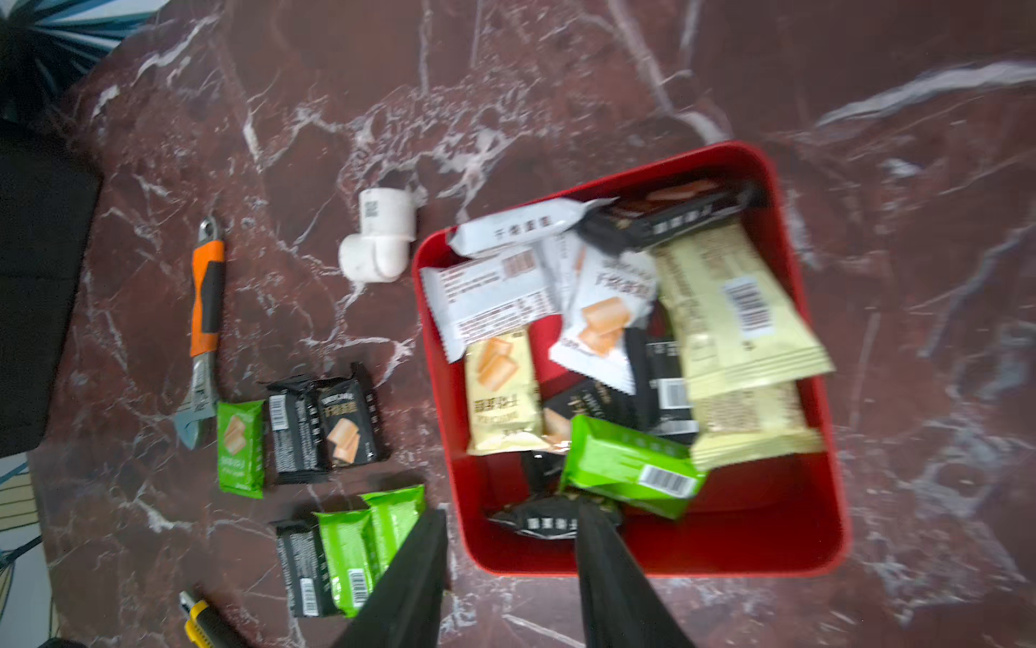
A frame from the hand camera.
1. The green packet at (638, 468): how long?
7.1 centimeters
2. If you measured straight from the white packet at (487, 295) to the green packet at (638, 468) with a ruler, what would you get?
12.6 centimeters
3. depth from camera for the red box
19.8 centimeters
